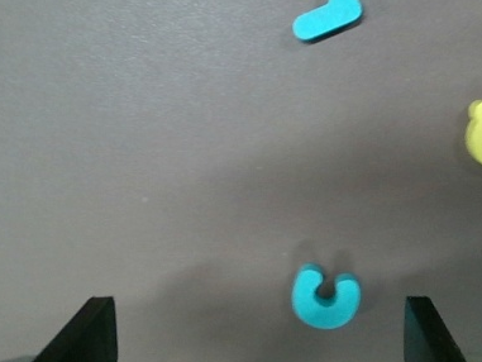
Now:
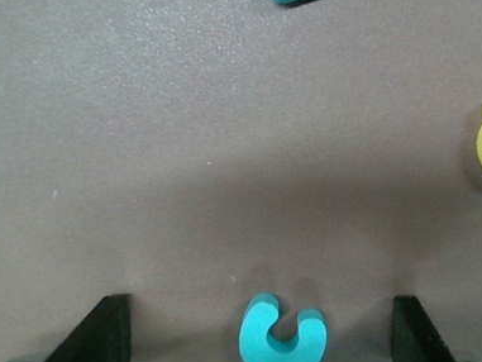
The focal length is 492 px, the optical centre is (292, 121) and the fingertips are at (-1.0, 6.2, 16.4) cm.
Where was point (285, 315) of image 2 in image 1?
[326, 278]
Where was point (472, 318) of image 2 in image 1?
[471, 272]
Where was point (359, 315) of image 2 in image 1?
[384, 274]
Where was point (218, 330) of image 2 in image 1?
[276, 293]
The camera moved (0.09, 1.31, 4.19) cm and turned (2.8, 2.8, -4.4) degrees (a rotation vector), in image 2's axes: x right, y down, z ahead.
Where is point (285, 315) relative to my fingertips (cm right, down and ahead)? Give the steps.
Match in image 1: (326, 278)
Lens distortion: small
Without the rotation = (326, 278) rotated by (-2.8, -2.8, 4.4) degrees = (289, 306)
Disparity in y = 306 - 315 = -9 px, too small to triangulate
Estimated depth ≈ 14.5 cm
Right of the camera = (x - centre x) · depth / focal length = (285 - 292) · 14.5 / 492 = -0.2 cm
Down from the camera = (y - centre y) · depth / focal length = (315 - 121) · 14.5 / 492 = 5.7 cm
Offset = (right, down, depth) - fingertips = (-0.2, 5.7, 14.5) - (-1.0, 6.2, 16.4) = (0.8, -0.5, -1.9) cm
Is that point where the fingertips would close? yes
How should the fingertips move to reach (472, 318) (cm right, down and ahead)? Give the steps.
Match in image 1: (471, 272)
Lens distortion: small
Without the rotation = (471, 272) rotated by (-2.8, -2.8, 4.4) degrees = (434, 309)
Disparity in x = 434 - 472 = -38 px
Pixels from centre = 434 - 292 = 142 px
Depth = (focal length · move right - pixels from centre · move ahead) / disparity = (492 · 0.09 - 142 · 4.19) / (-38) = (44.28 - 594.98) / (-38) = -550.7 / (-38) = 14.5 cm
Right of the camera = (x - centre x) · depth / focal length = (472 - 292) · 14.5 / 492 = 5.3 cm
Down from the camera = (y - centre y) · depth / focal length = (318 - 121) · 14.5 / 492 = 5.8 cm
Offset = (right, down, depth) - fingertips = (5.3, 5.8, 14.5) - (-1.0, 6.2, 16.4) = (6.3, -0.4, -1.9) cm
Is that point where the fingertips would close? no
